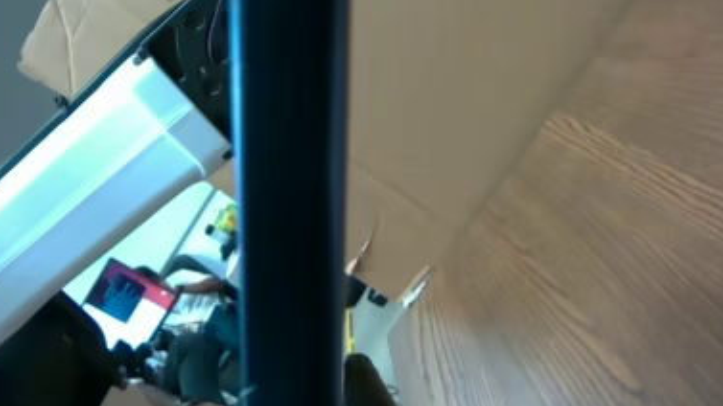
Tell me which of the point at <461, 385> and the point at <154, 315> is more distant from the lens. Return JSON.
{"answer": "point at <154, 315>"}
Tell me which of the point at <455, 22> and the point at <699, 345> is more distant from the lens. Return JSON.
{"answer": "point at <455, 22>"}
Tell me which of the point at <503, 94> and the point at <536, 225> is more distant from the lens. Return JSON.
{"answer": "point at <503, 94>"}
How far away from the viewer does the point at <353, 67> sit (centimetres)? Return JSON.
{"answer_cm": 84.3}
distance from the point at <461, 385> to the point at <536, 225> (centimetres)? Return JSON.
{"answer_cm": 20.6}
